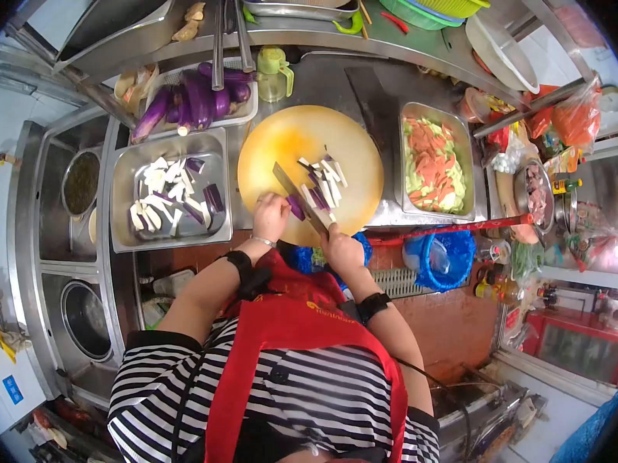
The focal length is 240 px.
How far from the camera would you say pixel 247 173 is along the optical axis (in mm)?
548

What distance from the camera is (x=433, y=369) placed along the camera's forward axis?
1.47 meters

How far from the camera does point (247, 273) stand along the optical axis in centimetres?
42.7

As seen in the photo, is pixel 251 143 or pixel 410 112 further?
pixel 410 112

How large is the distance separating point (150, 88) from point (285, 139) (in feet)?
1.43

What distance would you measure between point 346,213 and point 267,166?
0.731 ft

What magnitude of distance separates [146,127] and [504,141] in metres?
1.09

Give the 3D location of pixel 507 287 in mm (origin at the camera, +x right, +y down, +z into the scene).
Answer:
(1513, 411, 1290)

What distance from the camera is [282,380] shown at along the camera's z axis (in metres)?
0.19

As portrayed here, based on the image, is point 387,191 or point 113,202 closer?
point 113,202

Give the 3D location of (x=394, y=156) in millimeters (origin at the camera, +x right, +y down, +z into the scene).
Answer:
(243, -215, 623)

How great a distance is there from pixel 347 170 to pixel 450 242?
1.08m

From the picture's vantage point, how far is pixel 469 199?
1.863ft

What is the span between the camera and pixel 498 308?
1622 mm

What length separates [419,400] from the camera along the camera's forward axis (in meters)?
0.25

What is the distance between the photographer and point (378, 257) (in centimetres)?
145.2

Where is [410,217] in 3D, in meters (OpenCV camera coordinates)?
(0.299, -0.041, 0.652)

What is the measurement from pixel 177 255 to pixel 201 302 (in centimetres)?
123.7

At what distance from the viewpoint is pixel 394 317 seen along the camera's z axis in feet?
1.28

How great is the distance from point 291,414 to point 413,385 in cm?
21.2
